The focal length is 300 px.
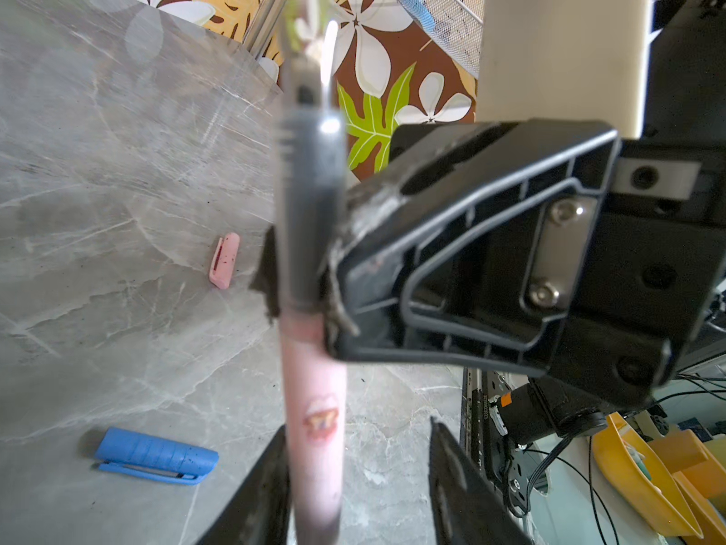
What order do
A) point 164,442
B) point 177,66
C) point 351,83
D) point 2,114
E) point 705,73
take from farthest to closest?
point 351,83 → point 177,66 → point 2,114 → point 164,442 → point 705,73

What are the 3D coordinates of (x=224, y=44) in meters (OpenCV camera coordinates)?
(-0.261, -0.400, 0.569)

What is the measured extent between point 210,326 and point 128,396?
67 millimetres

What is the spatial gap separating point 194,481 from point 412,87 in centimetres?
65.6

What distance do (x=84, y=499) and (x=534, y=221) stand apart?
21.5 cm

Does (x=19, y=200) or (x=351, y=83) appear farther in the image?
(x=351, y=83)

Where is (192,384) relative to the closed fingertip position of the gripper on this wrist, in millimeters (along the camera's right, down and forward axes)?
(-111, 19, 107)

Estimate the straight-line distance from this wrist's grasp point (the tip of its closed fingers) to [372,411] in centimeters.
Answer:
21.7

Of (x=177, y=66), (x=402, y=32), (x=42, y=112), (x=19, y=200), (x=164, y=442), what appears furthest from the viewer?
(x=402, y=32)

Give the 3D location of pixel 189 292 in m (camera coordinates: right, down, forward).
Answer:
(-0.134, 0.015, 0.237)

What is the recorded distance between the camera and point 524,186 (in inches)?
2.50

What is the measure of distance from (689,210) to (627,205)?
0.012 metres

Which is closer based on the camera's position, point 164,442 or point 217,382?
point 164,442

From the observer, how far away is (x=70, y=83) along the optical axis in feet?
0.890

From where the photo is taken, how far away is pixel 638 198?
0.083 m

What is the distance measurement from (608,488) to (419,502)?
22.73 inches

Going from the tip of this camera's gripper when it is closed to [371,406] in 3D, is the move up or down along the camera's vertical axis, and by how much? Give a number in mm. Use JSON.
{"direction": "down", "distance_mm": 72}

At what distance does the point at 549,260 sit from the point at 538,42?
0.062 m

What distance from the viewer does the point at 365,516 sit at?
0.232 m

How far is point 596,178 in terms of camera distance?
0.073 metres

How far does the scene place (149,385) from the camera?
7.27 inches

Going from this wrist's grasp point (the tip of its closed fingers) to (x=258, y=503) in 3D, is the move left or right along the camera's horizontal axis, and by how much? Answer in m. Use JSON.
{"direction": "left", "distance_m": 0.021}

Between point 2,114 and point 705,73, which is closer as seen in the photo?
point 705,73

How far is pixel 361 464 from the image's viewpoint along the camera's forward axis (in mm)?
255

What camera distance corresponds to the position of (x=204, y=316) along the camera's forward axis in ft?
0.768

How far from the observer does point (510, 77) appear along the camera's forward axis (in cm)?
10.1

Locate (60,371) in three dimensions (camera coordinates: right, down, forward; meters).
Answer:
(-0.160, 0.049, 0.161)
